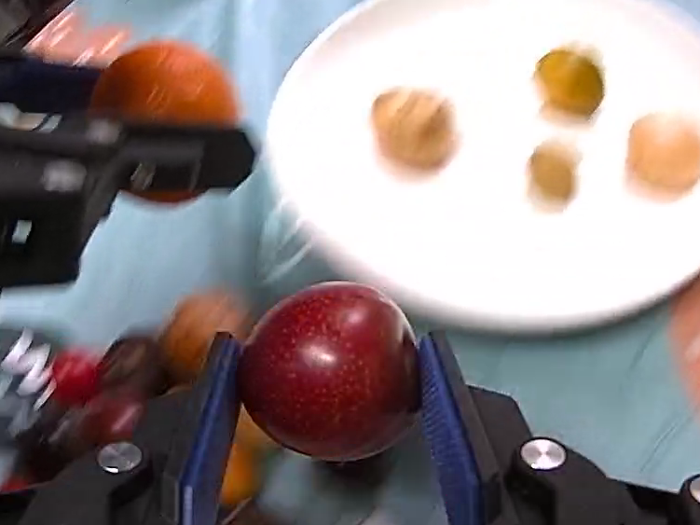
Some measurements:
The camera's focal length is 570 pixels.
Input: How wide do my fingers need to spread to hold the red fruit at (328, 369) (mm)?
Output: 36
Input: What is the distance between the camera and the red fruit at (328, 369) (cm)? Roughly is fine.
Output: 10
